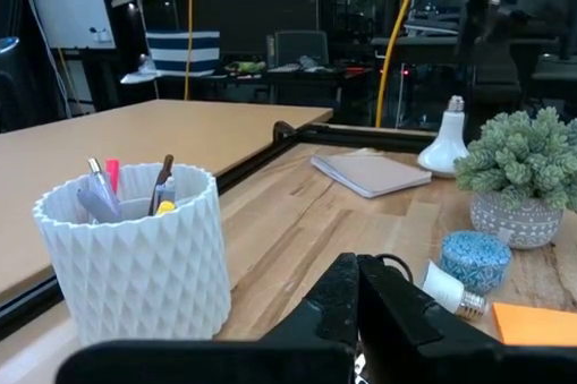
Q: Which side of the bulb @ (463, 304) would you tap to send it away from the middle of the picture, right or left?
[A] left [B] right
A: A
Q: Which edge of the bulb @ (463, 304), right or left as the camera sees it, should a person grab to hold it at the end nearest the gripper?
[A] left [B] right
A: A
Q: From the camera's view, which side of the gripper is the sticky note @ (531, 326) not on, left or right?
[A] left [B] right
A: A
